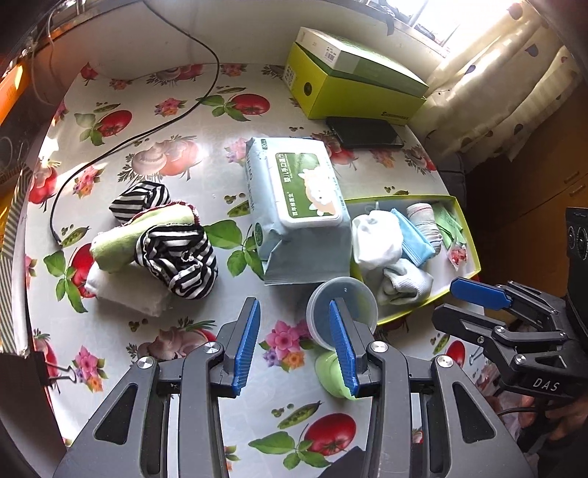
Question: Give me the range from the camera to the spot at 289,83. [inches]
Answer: 14 in

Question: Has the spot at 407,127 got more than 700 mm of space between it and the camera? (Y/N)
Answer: N

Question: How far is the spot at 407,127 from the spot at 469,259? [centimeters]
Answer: 34 cm

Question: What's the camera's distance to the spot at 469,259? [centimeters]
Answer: 34 cm

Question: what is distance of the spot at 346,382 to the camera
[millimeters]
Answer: 75 mm

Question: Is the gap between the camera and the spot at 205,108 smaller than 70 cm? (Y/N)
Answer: Y

